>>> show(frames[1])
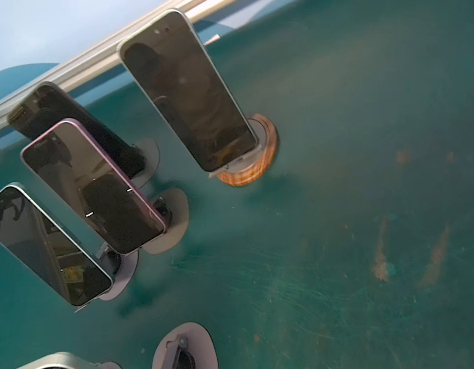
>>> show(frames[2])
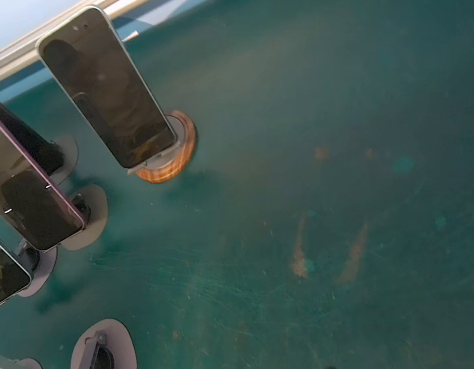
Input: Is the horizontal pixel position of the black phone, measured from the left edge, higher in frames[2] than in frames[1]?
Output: no
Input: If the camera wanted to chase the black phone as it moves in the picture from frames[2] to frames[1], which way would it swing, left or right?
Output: right
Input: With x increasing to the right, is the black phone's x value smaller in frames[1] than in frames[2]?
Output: no
